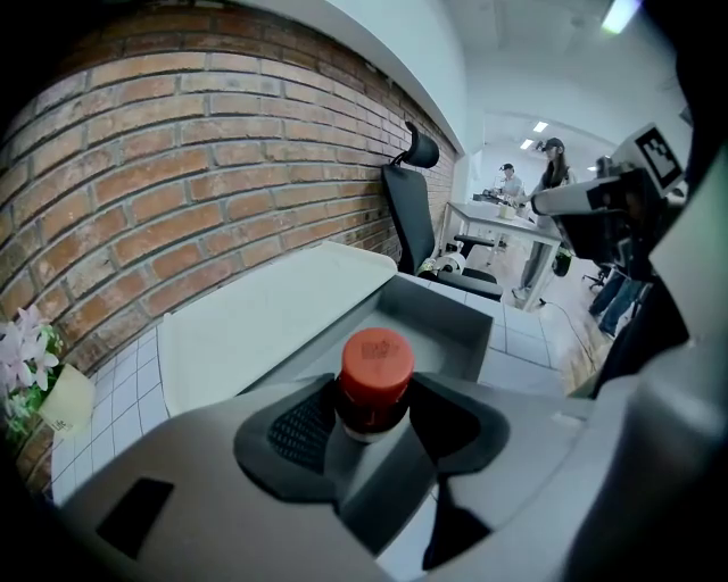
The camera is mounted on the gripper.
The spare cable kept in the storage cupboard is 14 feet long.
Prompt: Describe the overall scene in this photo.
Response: A gripper holds an item with a red top above a grey open box on a white surface with a grid pattern, beside a brick wall. A potted plant with pale pink flowers sits on the left, and a black office chair stands beyond the box. In the background, people are standing near a white table in a bright room.

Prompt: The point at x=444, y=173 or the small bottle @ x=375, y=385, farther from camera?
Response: The point at x=444, y=173.

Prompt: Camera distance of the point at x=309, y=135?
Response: Approximately 37.2 cm.

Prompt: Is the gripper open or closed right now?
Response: Closed around an object

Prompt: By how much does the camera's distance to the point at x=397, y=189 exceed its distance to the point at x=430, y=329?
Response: Approximately 41.4 cm.

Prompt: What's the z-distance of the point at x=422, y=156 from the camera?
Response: Approximately 59.5 cm.

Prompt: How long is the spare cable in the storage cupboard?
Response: The spare cable is 14 feet long.

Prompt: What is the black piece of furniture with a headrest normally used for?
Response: Sitting on

